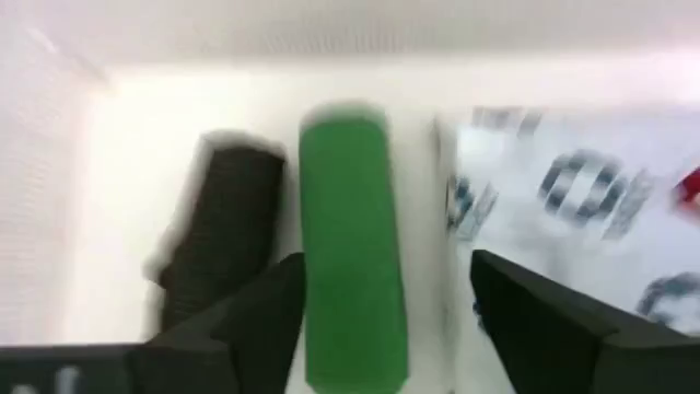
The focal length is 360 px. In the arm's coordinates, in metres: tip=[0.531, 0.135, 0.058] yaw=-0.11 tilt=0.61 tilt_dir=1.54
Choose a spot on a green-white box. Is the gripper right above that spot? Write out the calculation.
Green-white box: pixel (350, 246)
Going straight down, the gripper lands at: (384, 266)
Offset right in the image: about -0.012 m
Offset up in the image: about 0.006 m
Image right, in the arm's axes = (cos(yaw), sin(yaw)) = (cos(-0.11), sin(-0.11)) = (0.994, -0.110)
Image up, in the arm's axes = (-sin(yaw), cos(yaw)) = (0.110, 0.994)
Move = offset right * image right + offset up * image up = -0.012 * (0.994, -0.110) + 0.006 * (0.110, 0.994) = (-0.011, 0.007) m
New position = tip + move = (0.531, 0.135) + (-0.011, 0.007) = (0.520, 0.142) m
Distance to move = sqrt((-0.011)^2 + 0.007^2) = 0.013 m
Lined up (within 0.02 m)? 0.013 < 0.02, so yes
